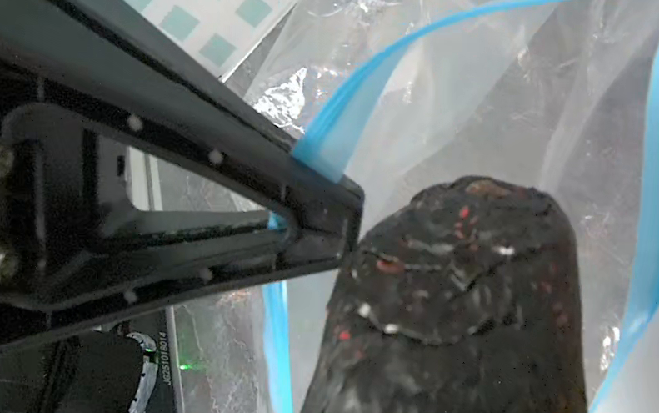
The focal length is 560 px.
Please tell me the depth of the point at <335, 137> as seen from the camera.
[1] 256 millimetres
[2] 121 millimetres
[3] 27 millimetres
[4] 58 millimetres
2
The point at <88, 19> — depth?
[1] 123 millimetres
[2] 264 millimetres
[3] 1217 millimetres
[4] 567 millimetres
1
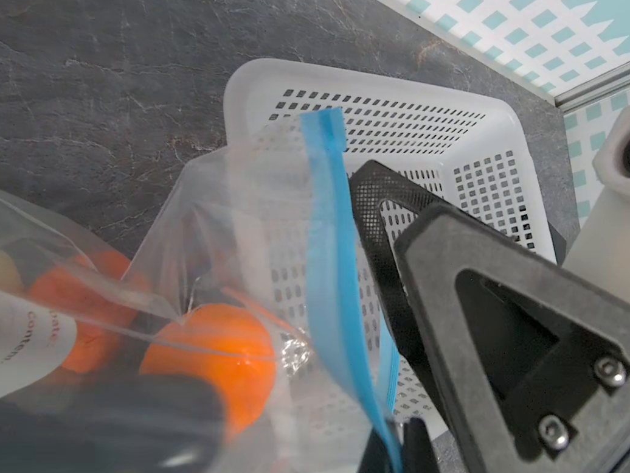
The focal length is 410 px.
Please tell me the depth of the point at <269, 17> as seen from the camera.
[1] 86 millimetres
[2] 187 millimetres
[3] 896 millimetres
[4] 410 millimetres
4
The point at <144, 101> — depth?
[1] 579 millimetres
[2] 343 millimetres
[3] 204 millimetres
2
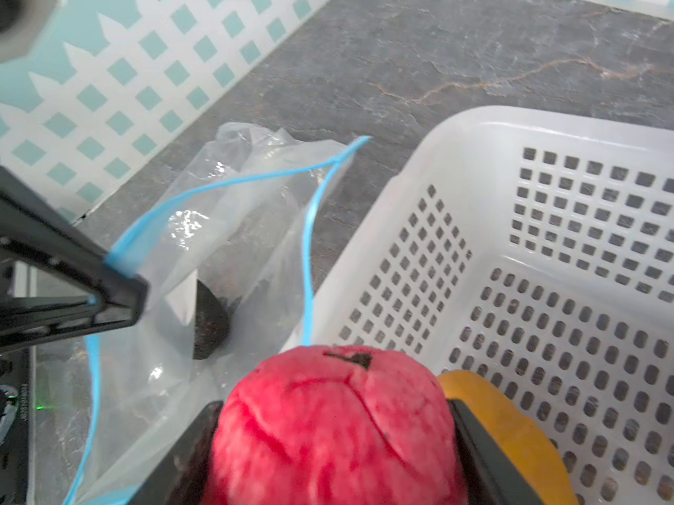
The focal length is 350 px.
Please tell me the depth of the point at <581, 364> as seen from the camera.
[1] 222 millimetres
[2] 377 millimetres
1
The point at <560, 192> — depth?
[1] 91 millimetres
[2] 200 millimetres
2
